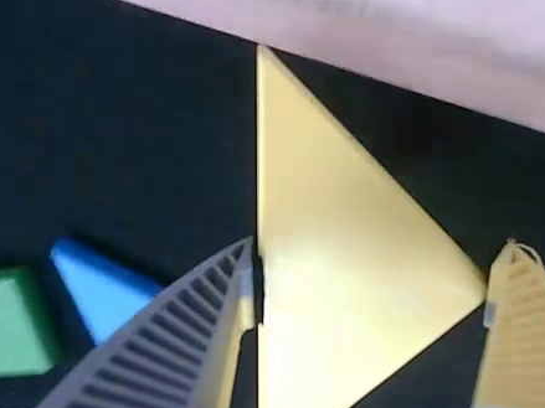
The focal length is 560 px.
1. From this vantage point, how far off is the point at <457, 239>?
0.16 m
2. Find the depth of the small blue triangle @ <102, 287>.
0.18 m
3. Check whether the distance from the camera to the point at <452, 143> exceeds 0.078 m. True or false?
true
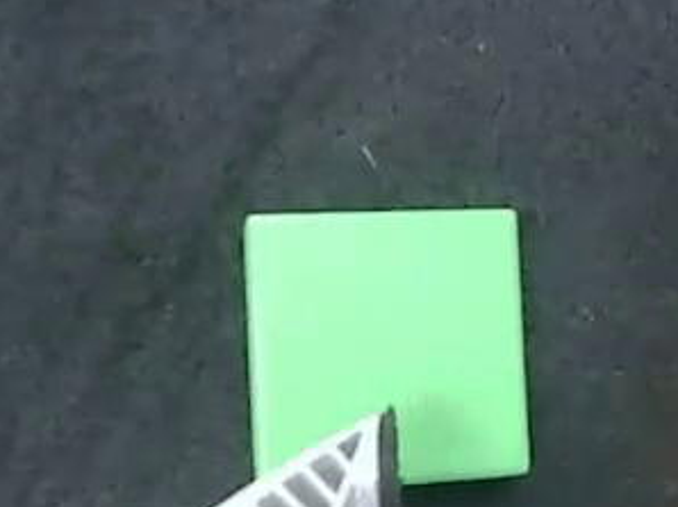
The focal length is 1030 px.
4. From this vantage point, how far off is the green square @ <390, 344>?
0.13 m
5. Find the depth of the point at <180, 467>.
0.13 m
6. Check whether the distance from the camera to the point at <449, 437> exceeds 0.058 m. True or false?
true
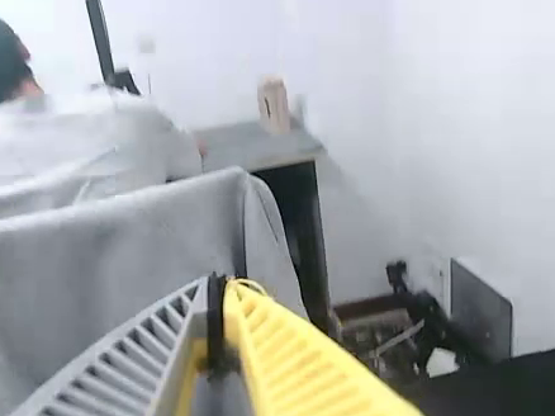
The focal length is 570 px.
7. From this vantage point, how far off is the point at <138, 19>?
2.18 m
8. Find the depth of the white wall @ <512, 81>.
1.44 m
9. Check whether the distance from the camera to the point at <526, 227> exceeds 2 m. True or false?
false
